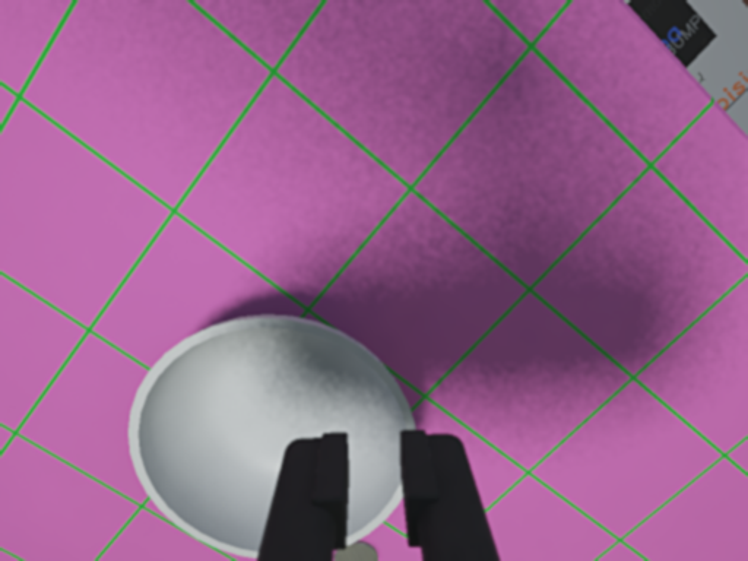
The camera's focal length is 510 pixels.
Pixel [75, 117] is the target. How far do I shift sideways and vertically to align?
Options: 9 cm to the right; 8 cm up | 9 cm to the left; 8 cm up | 9 cm to the right; 8 cm down | 9 cm to the left; 8 cm down
Answer: 9 cm to the left; 8 cm up
What's the along-axis gap between the gripper tips and the bowl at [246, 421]?
Options: 7 cm | 21 cm | 12 cm
Answer: 7 cm
How far does the coin sit from the gripper fingertips?
Options: 7 cm | 38 cm | 21 cm | 12 cm
Answer: 12 cm
What's the remaining forward stroke to pixel [75, 117]?
Options: 3 cm | 6 cm | 13 cm
Answer: 6 cm
Can you confirm the jaws are lined up with pixel [325, 418] to within 2 cm?
Options: No | Yes
Answer: No
